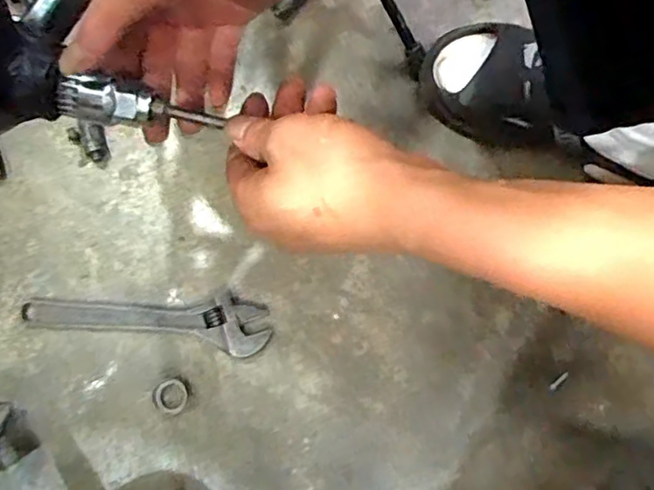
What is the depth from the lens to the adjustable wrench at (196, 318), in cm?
57.3
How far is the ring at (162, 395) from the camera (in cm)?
56.1
